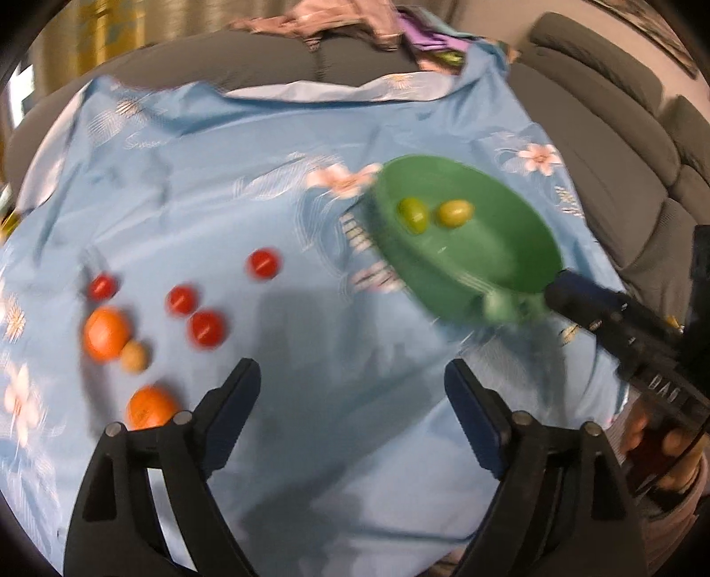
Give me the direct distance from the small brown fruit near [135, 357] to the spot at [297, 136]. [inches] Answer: 15.4 in
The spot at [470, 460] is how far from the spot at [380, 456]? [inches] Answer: 2.9 in
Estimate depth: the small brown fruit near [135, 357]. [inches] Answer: 6.0 in
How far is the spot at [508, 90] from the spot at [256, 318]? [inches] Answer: 32.7 in
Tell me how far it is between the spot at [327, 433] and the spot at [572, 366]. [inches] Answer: 10.9 in
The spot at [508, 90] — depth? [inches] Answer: 20.3 in
